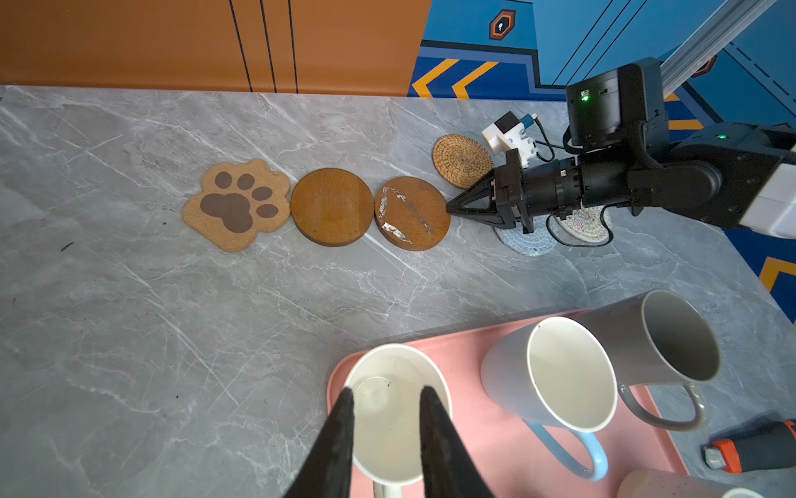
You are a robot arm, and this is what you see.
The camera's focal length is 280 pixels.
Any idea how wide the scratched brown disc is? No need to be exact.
~4 inches.
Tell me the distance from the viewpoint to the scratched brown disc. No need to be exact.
~15 inches.
